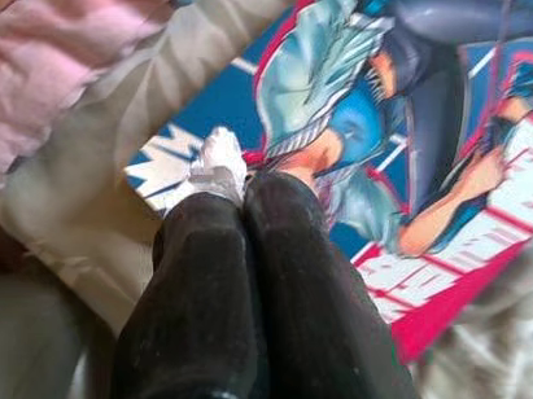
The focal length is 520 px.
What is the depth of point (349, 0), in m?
0.209
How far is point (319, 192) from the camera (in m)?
0.214
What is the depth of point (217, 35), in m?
0.216
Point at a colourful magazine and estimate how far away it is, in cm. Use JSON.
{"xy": [449, 84], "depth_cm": 21.2}
